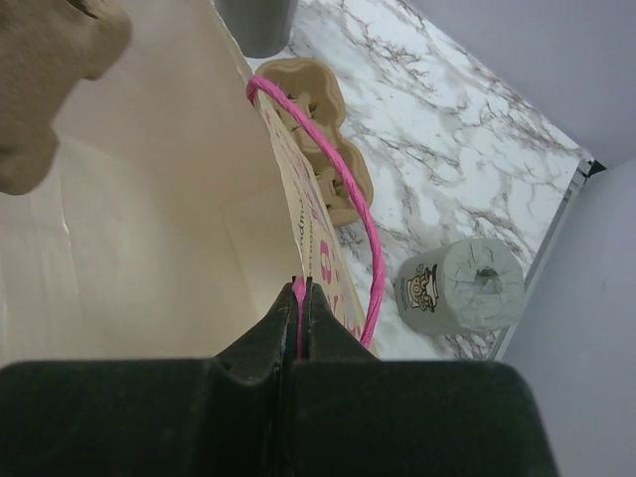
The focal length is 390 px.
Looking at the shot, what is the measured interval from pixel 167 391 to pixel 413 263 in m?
0.462

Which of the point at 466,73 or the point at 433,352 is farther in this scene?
the point at 466,73

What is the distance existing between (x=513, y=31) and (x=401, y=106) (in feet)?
0.660

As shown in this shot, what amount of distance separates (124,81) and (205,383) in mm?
180

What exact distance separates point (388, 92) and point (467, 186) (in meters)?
0.181

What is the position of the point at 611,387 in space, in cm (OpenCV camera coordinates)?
(30.9, 15.6, 40.9)

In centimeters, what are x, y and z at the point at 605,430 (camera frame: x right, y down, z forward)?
(28.7, 19.1, 38.8)

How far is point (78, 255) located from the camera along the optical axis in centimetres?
18.7

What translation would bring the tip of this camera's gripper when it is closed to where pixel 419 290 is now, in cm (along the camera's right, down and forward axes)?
(11.8, 3.7, 29.3)

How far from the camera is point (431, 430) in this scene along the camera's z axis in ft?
0.099

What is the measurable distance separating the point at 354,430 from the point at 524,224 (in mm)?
632

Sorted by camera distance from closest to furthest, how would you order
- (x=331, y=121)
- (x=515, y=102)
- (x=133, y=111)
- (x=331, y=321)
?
(x=331, y=321), (x=133, y=111), (x=331, y=121), (x=515, y=102)

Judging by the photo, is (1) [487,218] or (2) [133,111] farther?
(1) [487,218]

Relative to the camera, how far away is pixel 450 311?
0.399 metres

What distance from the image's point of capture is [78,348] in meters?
0.177

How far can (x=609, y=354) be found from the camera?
435mm

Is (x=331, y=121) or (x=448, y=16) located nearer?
(x=331, y=121)

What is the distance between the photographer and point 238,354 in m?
0.082

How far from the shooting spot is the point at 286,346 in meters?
0.087

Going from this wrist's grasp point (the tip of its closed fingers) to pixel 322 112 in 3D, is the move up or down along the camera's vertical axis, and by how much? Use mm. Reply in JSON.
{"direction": "up", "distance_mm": 182}

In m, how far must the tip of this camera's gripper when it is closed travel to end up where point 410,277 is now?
0.339

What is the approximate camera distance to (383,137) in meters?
0.555

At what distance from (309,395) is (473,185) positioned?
597 millimetres

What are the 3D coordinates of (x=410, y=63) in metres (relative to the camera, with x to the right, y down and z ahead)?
(0.139, -0.274, 0.600)

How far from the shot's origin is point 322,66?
1.589 feet

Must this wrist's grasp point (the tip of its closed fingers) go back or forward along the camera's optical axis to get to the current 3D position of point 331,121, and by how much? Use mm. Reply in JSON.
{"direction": "forward", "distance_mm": 329}

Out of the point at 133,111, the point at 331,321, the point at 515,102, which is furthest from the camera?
the point at 515,102
